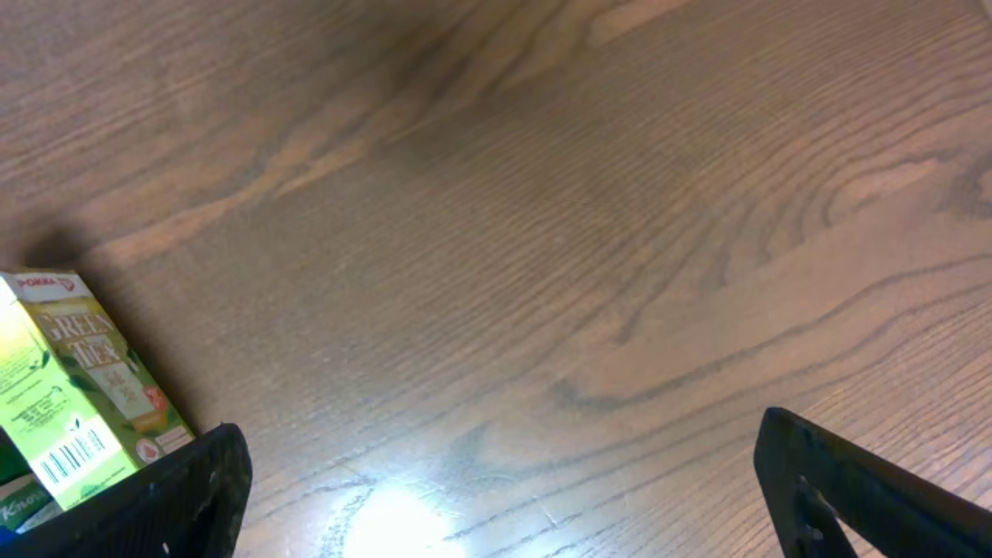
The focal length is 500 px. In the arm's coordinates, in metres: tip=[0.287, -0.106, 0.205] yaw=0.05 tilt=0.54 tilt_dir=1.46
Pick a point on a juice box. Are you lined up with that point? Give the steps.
Juice box: pixel (90, 420)
Where the gripper would land: (458, 369)
Error right in the image ~ -0.175 m
Error up in the image ~ -0.020 m
Image right, in the arm's axes = (cos(yaw), sin(yaw)) = (cos(0.05), sin(0.05)) = (0.999, 0.050)
Image up, in the arm's axes = (-sin(yaw), cos(yaw)) = (-0.050, 0.999)
Move = error right * image right + error up * image up = -0.175 * (0.999, 0.050) + (-0.020) * (-0.050, 0.999) = (-0.174, -0.029) m
Goal = tip + move = (0.287, -0.106) + (-0.174, -0.029) = (0.113, -0.135) m
Length of the move = sqrt((-0.174)**2 + (-0.029)**2) = 0.176 m
Lined up (within 0.02 m)? 0.176 >= 0.02, so no
